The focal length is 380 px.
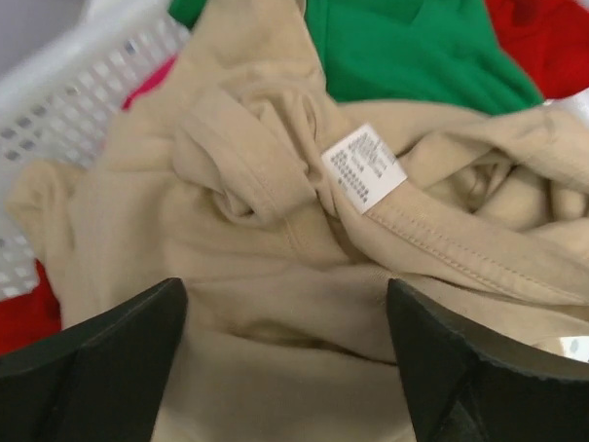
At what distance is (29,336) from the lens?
19.5 cm

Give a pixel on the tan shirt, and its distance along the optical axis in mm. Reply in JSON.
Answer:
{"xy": [279, 239], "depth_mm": 167}

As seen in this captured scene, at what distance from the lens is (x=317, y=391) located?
0.136m

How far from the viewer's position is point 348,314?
0.145 m

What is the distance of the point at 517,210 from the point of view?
160 millimetres

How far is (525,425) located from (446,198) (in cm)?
12.9

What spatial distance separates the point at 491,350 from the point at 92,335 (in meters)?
0.090

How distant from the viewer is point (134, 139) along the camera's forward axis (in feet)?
0.596

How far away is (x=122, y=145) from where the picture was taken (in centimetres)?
18.2

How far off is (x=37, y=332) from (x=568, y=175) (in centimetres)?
25.9

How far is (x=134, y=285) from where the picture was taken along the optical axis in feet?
0.538

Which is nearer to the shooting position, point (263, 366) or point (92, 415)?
point (92, 415)

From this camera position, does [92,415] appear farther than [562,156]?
No

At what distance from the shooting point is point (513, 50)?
0.208 metres

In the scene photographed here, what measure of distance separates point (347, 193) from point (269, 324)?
0.061 meters

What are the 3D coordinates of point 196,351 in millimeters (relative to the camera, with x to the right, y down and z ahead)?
(-38, 50, 146)

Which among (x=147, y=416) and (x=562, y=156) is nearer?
(x=147, y=416)

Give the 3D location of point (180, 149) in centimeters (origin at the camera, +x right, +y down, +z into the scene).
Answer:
(-4.7, -3.0, 15.8)
